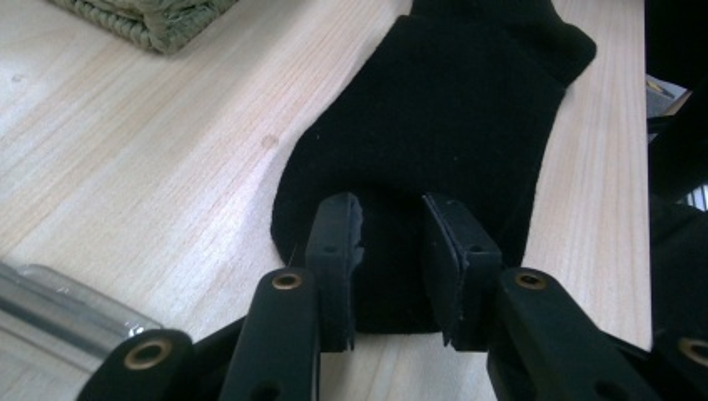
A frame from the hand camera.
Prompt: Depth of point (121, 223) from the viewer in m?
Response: Point (121, 223) sits about 0.105 m away.

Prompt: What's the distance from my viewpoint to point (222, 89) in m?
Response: It's roughly 0.136 m from the lens.

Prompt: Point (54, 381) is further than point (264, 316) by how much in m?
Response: Something like 0.026 m.

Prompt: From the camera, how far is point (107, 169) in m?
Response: It's about 0.112 m away.

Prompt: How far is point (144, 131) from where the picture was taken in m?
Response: Around 0.121 m.

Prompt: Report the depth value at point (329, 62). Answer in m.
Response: It's about 0.154 m away.

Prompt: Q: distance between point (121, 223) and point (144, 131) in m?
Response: My estimate is 0.034 m.

